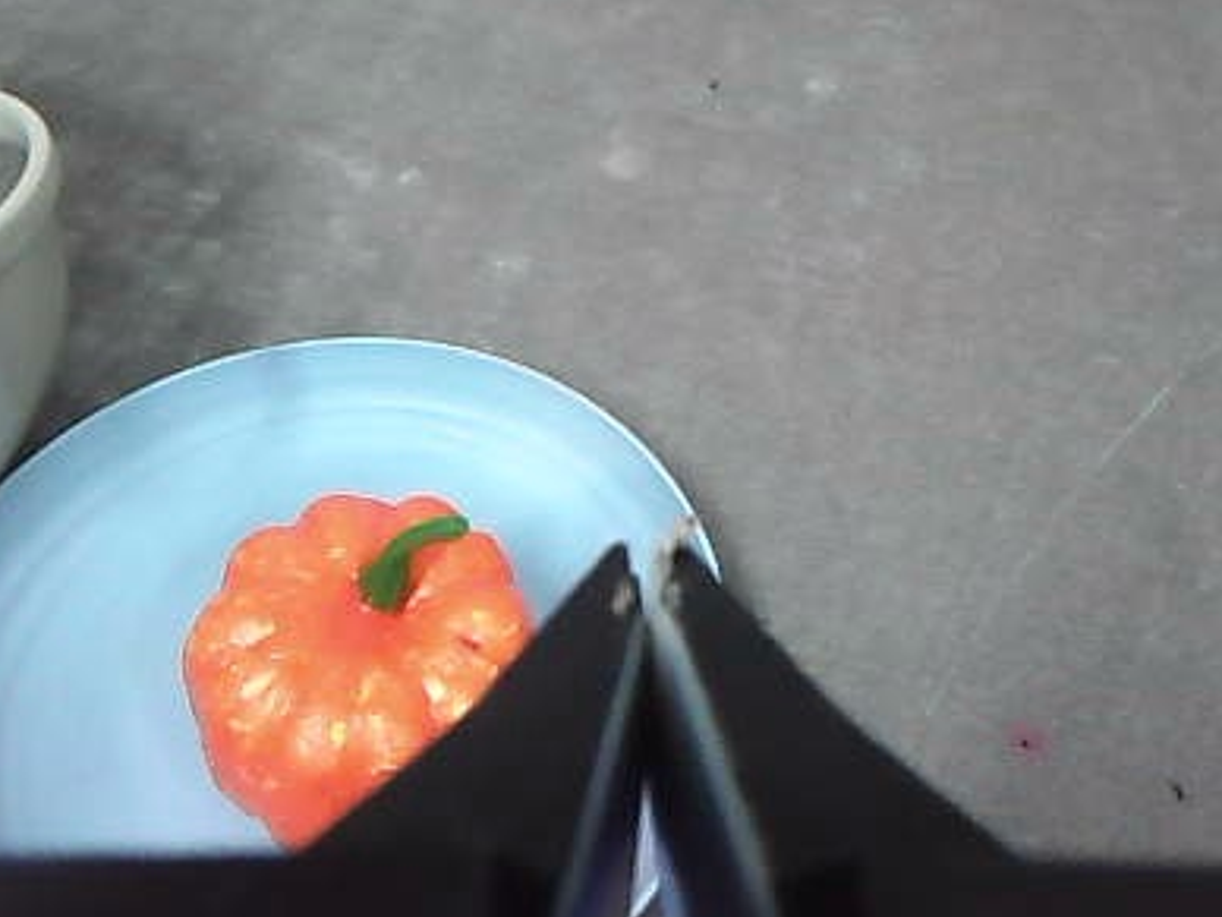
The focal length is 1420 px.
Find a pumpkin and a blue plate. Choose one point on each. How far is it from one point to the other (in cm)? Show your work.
Pumpkin: at (357, 653), depth ≈ 30.2 cm
Blue plate: at (42, 644), depth ≈ 36.0 cm
Gap in the image plane ≈ 9.2 cm
Depth gap = 36.0 - 30.2 = 5.8 cm
Distance = √(gap in the image plane² + depth gap²) = √(9.2² + 5.8²) = 10.9 cm
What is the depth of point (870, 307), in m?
0.46
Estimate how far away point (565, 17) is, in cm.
56.1
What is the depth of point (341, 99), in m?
0.52
